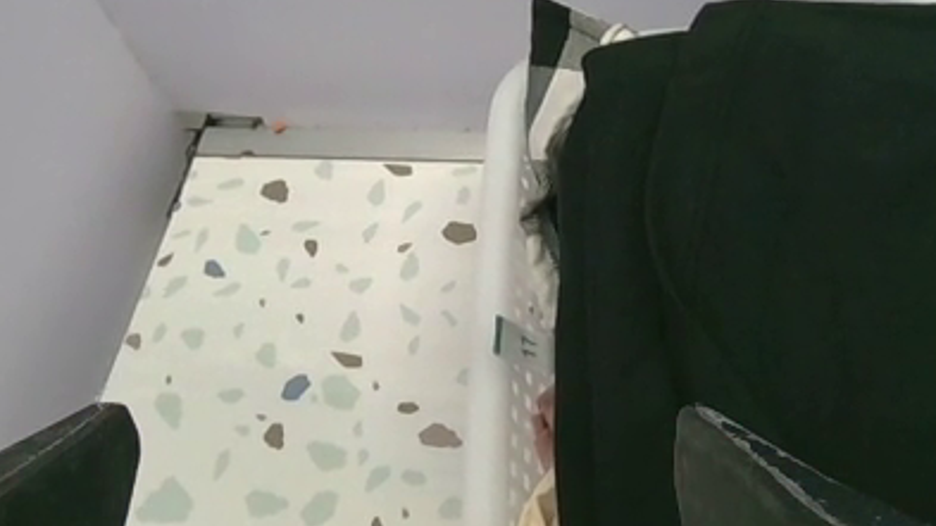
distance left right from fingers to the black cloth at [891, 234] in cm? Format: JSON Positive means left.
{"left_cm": -13.5}
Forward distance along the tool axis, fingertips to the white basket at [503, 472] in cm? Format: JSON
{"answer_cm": 7.9}
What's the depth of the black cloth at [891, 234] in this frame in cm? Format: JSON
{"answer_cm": 26.5}
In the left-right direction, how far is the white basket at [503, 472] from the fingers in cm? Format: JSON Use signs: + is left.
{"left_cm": -2.6}
